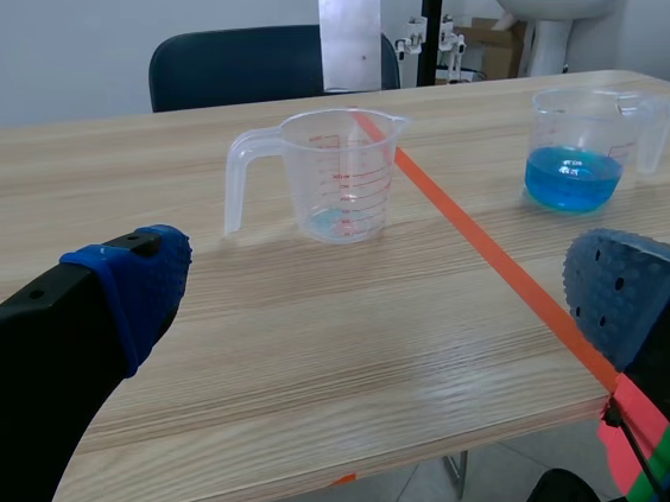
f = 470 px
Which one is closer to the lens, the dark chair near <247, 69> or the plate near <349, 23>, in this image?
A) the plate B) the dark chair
A)
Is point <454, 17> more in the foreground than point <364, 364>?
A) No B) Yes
A)
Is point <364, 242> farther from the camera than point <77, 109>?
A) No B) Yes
A)
